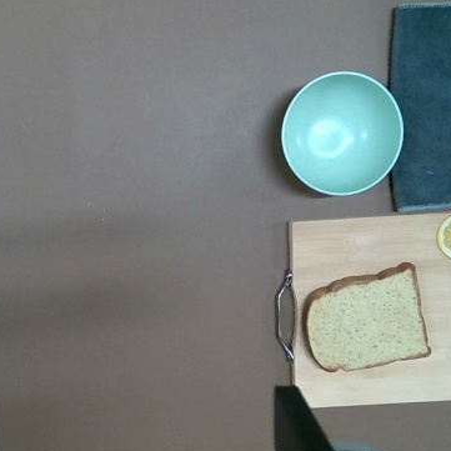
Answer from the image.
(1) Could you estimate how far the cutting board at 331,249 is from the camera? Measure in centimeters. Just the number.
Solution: 58.2
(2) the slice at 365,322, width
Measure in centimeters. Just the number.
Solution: 13.9
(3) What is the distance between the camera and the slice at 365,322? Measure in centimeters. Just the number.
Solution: 57.5
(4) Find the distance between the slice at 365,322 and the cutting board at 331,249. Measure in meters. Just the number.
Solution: 0.096
